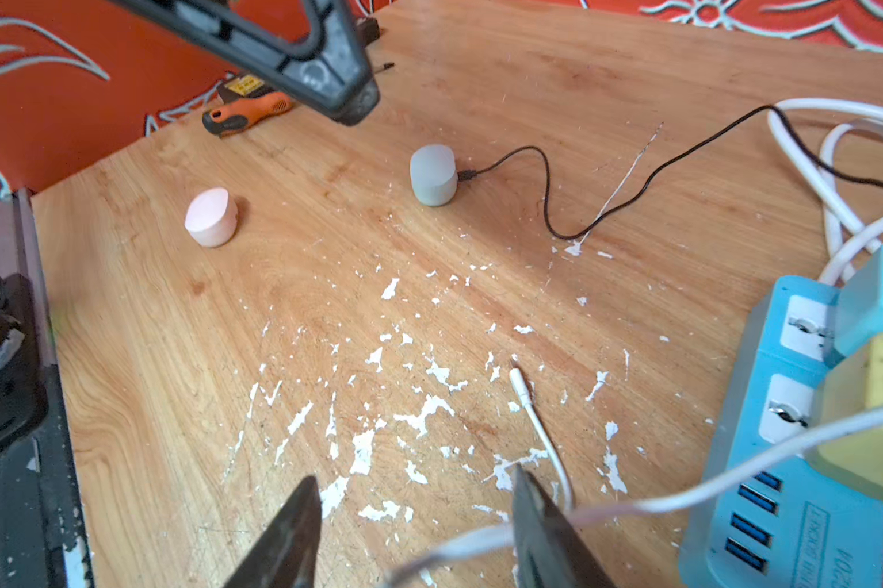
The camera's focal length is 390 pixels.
Q1. Should a planner that only sees the left half of the picture be able to grasp the yellow charger located at [876, 462]?
A. yes
B. no
A1. B

Q2. Suppose you trimmed away the right half of the picture. Would most of the pale blue power strip located at [784, 546] remain?
A. yes
B. no
A2. B

Q3. Measuring sideways from the yellow charger located at [876, 462], which edge of the frame, left or right, could a ruler reach in the shortest distance?
A. left
B. right
A3. B

